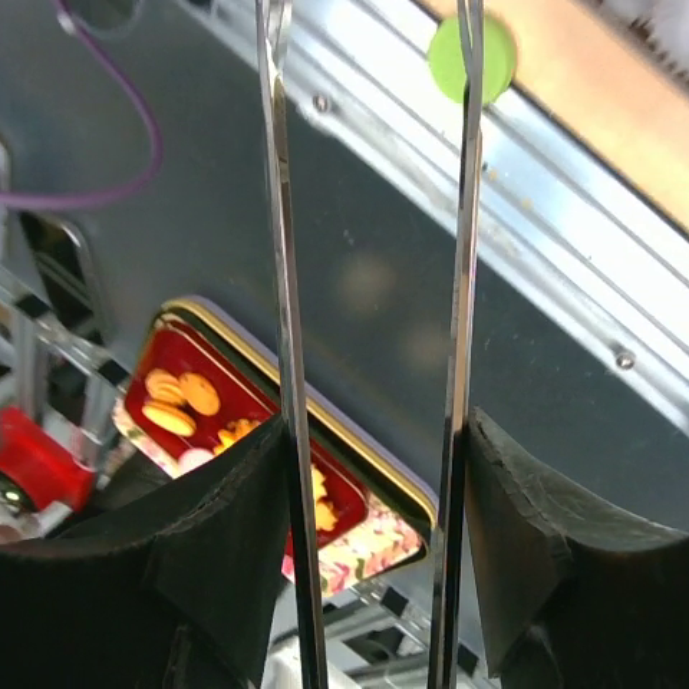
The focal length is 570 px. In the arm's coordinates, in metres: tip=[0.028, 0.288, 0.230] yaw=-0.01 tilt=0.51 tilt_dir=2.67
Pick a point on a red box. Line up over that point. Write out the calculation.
Red box: at (224, 416)
Spot straight below the gripper: (565, 166)
Offset right in the image: about -0.255 m
Offset up in the image: about -0.250 m
Image right, in the arm's axes = (cos(yaw), sin(yaw)) = (cos(-0.01), sin(-0.01)) = (1.000, -0.010)
Image up, in the arm's axes = (-sin(yaw), cos(yaw)) = (0.010, 1.000)
Move = offset right * image right + offset up * image up = -0.255 * (1.000, -0.010) + (-0.250) * (0.010, 1.000) = (-0.258, -0.247) m
Goal = tip + move = (0.028, 0.288) + (-0.258, -0.247) = (-0.230, 0.041) m
Distance to move = sqrt((-0.258)^2 + (-0.247)^2) = 0.357 m
Lined up before moving (within 0.02 m)? 0.357 >= 0.02, so no
